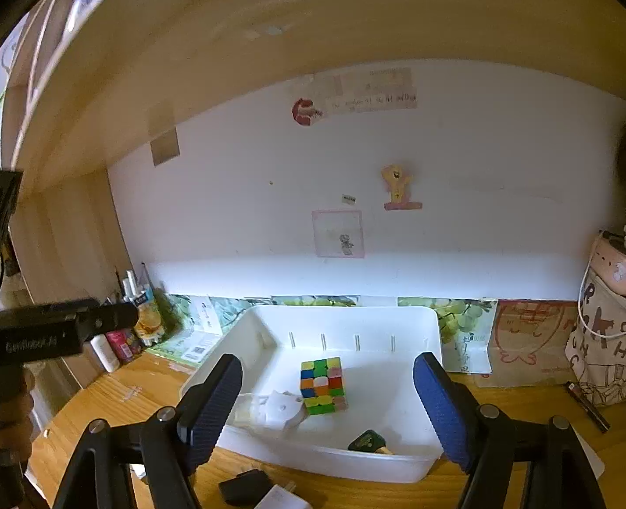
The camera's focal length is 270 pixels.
the spot at pixel [245, 424] camera depth: 314 mm
the spot at pixel [527, 363] depth value: 300 mm
range to the spot at pixel [339, 74]: 298 mm
depth of the spot at pixel [286, 500]: 184 mm
direct distance the spot at pixel [413, 309]–the spot at pixel [286, 500]: 306 mm
extra depth of the spot at pixel [413, 309] over the spot at pixel [215, 466]: 123 mm
